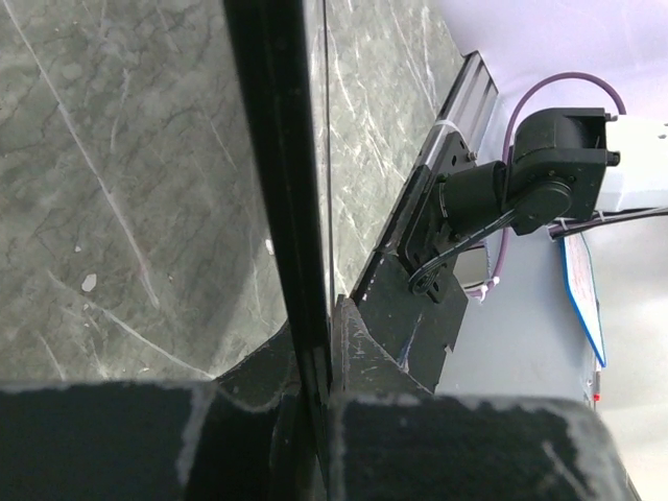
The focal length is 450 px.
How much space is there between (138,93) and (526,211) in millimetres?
286

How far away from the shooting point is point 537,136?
34.8cm

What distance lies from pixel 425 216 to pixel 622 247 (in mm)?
736

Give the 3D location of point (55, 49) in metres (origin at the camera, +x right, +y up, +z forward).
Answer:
(-0.125, 0.091, 0.207)

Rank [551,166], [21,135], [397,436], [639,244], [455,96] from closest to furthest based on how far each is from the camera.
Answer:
1. [397,436]
2. [21,135]
3. [551,166]
4. [455,96]
5. [639,244]

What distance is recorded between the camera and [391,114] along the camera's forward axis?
1.360ft

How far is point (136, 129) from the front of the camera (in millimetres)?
229

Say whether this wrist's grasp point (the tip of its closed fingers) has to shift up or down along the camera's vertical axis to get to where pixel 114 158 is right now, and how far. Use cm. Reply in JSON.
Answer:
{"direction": "up", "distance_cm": 6.2}

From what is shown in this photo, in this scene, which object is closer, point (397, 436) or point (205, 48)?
point (397, 436)

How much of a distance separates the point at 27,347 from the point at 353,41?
1.092 ft

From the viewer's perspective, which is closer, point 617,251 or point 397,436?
point 397,436

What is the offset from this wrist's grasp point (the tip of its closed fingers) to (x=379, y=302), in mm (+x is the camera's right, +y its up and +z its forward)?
(36, -21, 195)

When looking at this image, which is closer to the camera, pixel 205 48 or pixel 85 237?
pixel 85 237

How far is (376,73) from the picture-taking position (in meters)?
0.409

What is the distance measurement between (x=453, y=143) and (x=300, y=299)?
44.8 centimetres

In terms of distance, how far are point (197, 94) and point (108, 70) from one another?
49 millimetres

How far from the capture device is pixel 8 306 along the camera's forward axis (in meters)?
0.177

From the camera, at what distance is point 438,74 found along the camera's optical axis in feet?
1.672

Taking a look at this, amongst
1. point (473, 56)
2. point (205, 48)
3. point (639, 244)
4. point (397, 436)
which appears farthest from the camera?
point (639, 244)

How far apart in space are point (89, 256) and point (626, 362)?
129.6 centimetres

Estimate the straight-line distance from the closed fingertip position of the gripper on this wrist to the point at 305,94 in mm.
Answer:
108

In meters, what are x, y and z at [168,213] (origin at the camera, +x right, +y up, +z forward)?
(-0.084, 0.019, 0.233)

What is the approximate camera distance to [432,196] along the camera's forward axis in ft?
1.368

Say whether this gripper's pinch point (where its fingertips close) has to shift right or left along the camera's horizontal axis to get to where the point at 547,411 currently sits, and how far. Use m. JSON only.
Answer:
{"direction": "right", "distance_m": 0.016}

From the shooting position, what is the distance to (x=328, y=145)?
0.339 metres

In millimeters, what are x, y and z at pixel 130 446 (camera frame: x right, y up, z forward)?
(-14, -14, 32)

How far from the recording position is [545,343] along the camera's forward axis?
605 mm
